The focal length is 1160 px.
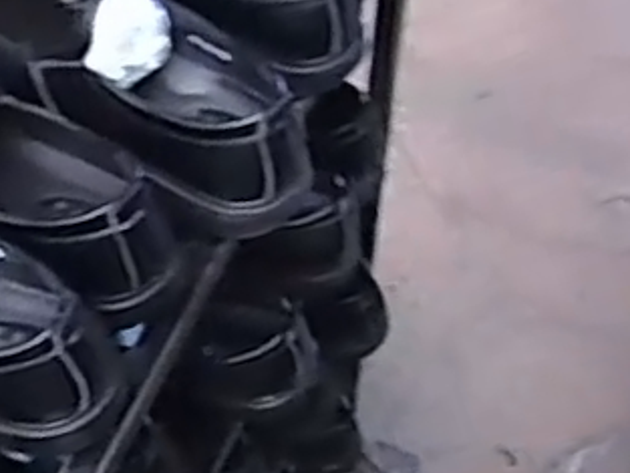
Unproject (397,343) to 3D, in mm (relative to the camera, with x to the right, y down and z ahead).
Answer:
(150, 195, 2127)

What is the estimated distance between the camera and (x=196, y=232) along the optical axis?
26.34 inches

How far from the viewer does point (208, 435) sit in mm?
816

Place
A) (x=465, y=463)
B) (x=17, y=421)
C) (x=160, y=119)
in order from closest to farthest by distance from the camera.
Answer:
1. (x=17, y=421)
2. (x=160, y=119)
3. (x=465, y=463)

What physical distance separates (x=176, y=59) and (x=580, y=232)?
1.694 metres

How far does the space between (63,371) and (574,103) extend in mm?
1740

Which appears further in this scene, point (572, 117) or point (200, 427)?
point (572, 117)

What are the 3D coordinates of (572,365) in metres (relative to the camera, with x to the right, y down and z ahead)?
(0.445, 0.224, 2.036)

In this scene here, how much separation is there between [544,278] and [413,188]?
280 mm

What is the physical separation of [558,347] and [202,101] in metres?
1.478

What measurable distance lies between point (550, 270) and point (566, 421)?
26.3cm

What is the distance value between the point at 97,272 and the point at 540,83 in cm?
169.2

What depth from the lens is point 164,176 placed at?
0.646 metres

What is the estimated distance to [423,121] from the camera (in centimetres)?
234.9

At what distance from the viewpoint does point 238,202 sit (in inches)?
25.29

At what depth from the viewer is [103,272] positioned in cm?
59.6

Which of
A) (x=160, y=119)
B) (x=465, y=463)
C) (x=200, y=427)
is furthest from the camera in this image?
(x=465, y=463)

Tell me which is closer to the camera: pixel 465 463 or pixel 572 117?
pixel 465 463

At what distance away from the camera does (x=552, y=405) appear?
2041mm

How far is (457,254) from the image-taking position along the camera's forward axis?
6.870 feet

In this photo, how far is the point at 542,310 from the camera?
2.055m

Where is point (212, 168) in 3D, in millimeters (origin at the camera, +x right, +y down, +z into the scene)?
(-56, -38, 633)

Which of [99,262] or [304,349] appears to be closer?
[99,262]
